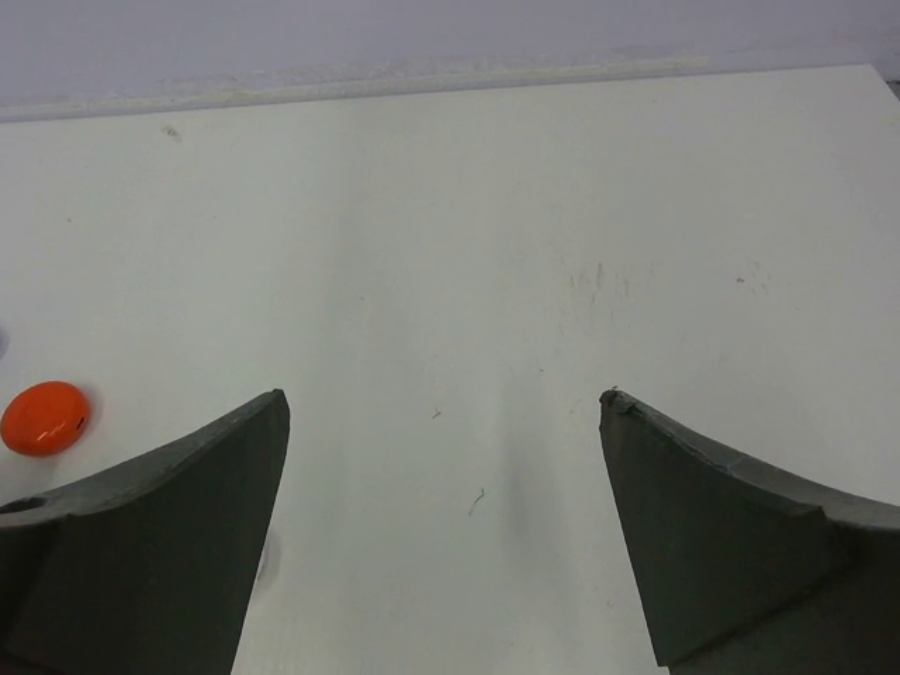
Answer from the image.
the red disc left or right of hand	left
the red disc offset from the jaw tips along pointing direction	3.6 in
